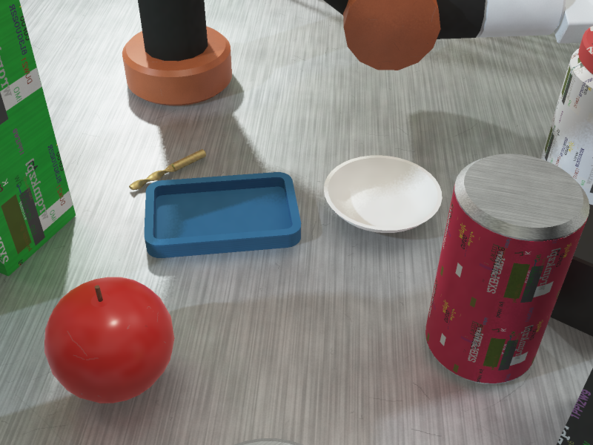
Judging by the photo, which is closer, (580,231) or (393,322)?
(580,231)

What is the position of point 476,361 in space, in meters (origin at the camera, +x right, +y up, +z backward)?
(0.101, -0.078, -0.399)

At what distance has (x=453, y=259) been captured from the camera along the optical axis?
0.372m

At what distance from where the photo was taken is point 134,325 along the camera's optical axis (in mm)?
371

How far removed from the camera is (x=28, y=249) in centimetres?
48.4

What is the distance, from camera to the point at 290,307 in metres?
0.457

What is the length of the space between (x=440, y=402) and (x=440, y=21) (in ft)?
0.993

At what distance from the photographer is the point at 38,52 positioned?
69.9 cm

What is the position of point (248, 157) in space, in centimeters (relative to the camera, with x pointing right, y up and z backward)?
(-3.9, 5.2, -57.5)

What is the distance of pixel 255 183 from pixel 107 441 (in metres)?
0.224

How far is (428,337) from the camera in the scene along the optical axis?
1.399ft

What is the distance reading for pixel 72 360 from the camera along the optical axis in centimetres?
36.4

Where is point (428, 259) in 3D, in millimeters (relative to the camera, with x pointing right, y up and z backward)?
(91, -25, -491)

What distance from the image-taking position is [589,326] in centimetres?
43.7

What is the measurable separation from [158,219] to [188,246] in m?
0.043

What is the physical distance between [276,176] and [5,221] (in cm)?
19.2

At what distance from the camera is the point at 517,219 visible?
1.110 ft

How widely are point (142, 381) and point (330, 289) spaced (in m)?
0.144

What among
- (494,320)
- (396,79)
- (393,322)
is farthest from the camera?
(396,79)

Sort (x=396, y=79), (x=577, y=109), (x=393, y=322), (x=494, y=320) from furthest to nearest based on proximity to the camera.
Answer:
(x=396, y=79) → (x=577, y=109) → (x=393, y=322) → (x=494, y=320)

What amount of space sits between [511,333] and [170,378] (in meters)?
0.194

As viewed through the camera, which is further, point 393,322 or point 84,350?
point 393,322

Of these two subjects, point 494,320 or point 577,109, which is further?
point 577,109
